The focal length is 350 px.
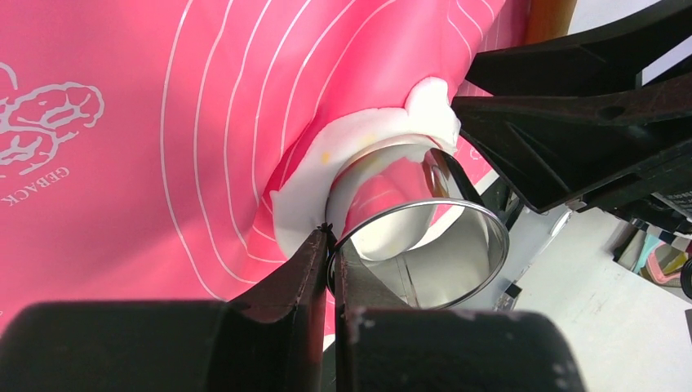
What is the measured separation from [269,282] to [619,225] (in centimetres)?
288.8

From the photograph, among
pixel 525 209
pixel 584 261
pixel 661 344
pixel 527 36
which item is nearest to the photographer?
pixel 527 36

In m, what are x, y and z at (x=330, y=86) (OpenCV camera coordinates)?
(-0.006, -0.048, 0.150)

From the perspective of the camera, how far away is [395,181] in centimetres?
12.4

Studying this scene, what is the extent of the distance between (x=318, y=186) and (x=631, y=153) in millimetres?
137

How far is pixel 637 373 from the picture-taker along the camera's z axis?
6.079 ft

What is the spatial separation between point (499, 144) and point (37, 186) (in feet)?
0.65

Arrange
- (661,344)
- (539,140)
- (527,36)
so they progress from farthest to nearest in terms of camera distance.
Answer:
(661,344) → (527,36) → (539,140)

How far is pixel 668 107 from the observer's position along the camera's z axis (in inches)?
5.19

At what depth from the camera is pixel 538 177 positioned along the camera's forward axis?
0.620ft

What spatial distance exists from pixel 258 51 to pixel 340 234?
73 mm

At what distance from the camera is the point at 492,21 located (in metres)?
0.20

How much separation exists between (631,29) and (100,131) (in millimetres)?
235

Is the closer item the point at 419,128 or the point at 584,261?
the point at 419,128

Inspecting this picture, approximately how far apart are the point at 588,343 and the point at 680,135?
7.850ft

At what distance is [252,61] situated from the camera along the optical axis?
0.13m

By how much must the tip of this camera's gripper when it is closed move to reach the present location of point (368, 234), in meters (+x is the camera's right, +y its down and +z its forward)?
(0.016, -0.002, 0.003)

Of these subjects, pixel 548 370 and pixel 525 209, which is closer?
pixel 548 370

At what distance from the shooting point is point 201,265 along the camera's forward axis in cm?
16.1

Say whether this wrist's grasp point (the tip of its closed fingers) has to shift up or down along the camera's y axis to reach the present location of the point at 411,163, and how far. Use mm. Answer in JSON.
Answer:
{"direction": "up", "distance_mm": 30}

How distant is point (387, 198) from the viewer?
0.394ft

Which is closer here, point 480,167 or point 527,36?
point 527,36

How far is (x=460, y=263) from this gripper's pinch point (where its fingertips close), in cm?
5.8

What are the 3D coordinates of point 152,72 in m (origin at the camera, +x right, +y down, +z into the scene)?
(-0.060, -0.040, 0.109)

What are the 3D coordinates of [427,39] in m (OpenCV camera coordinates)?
(0.033, -0.063, 0.138)

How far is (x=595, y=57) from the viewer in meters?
0.18

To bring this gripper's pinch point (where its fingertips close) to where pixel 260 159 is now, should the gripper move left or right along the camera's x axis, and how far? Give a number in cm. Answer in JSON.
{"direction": "left", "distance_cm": 3.1}
